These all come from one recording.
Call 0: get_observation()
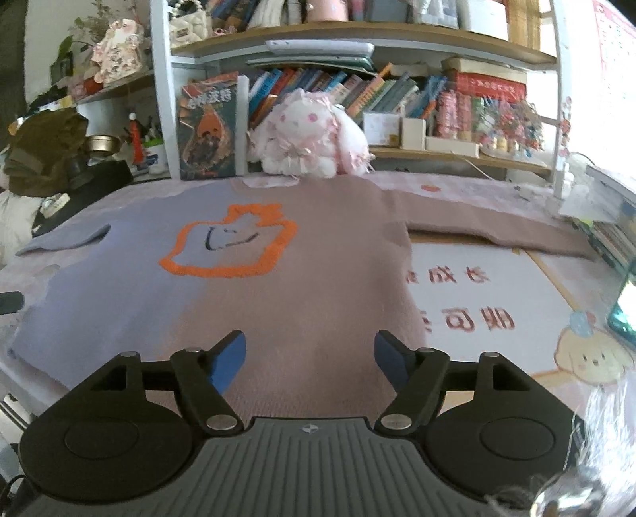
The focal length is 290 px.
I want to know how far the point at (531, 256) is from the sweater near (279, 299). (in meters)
0.291
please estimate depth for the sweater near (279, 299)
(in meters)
0.231
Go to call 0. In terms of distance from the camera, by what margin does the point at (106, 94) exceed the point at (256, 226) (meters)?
0.336
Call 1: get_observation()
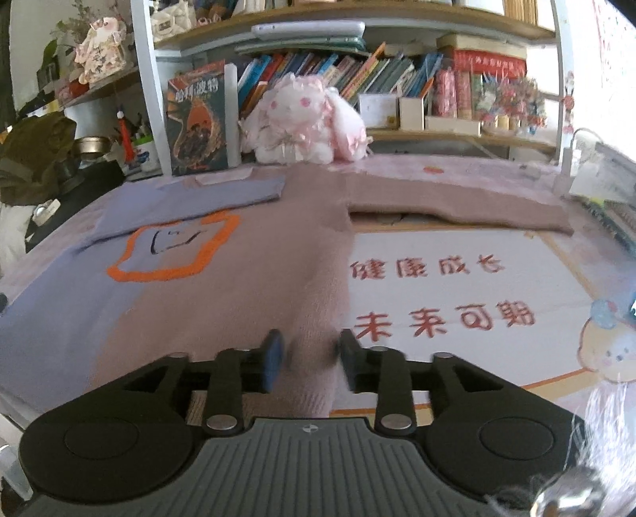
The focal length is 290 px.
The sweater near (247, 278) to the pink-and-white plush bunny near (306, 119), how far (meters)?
0.365
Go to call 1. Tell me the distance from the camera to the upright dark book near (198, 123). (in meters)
0.542
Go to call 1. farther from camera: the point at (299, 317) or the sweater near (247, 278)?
sweater near (247, 278)
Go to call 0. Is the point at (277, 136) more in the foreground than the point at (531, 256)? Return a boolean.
false
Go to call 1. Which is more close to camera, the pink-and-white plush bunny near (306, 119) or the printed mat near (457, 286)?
printed mat
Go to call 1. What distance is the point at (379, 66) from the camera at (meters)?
0.535
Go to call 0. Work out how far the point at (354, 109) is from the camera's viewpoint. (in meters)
0.610
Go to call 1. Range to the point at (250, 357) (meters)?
0.090
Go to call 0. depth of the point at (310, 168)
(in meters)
0.537
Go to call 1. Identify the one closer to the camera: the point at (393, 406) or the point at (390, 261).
point at (393, 406)
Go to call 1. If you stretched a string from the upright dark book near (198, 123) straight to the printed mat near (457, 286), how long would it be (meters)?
0.571
